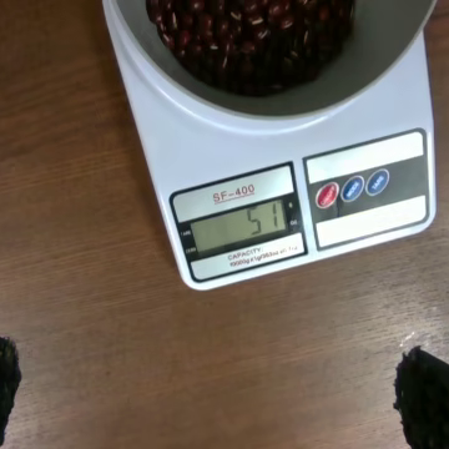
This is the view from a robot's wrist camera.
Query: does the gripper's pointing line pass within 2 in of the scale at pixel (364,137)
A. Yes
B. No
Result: B
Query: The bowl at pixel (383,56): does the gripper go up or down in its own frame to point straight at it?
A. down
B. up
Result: B
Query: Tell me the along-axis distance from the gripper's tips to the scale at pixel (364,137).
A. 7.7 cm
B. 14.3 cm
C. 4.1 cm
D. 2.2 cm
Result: B
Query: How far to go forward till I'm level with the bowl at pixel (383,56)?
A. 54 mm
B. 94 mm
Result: B
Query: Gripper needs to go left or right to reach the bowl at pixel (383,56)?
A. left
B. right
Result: B
